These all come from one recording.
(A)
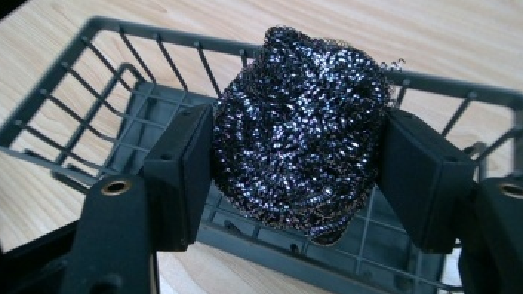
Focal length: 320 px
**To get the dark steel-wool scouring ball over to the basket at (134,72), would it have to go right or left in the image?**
left

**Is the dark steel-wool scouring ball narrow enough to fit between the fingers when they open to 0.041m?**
no

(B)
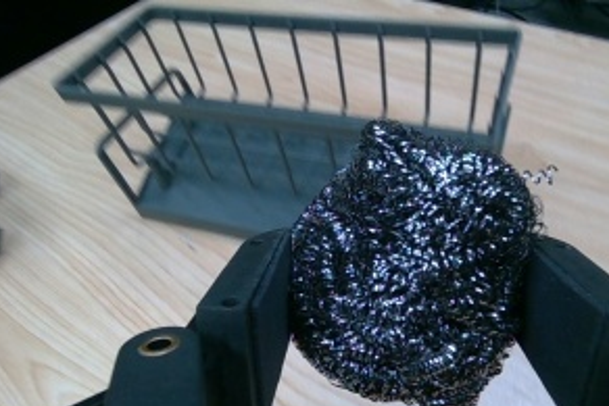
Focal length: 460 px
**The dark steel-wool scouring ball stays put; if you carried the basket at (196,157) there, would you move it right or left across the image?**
right

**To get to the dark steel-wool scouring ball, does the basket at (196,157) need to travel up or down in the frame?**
down

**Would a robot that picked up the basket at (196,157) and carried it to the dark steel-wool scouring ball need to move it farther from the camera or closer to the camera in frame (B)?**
closer

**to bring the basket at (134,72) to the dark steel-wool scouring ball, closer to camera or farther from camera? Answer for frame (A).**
closer

